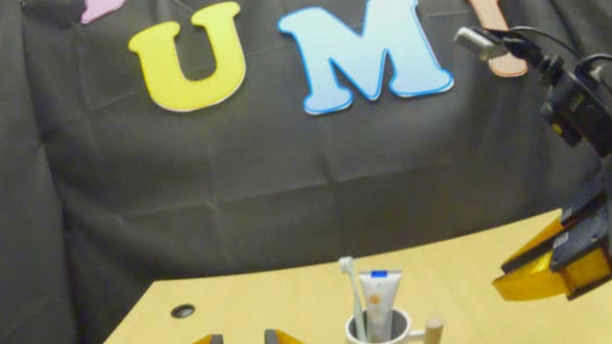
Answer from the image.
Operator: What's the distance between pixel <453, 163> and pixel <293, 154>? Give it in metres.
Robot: I'd say 0.405 m.
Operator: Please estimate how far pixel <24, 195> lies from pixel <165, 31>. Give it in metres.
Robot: About 0.678 m.
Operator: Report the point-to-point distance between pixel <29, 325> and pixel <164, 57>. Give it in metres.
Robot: roughly 0.941 m
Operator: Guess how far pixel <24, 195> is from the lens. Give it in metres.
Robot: 0.630 m or so.
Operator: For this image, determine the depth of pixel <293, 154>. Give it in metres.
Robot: I'd estimate 0.717 m.
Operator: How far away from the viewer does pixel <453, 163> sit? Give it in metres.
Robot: It's roughly 0.726 m from the lens.
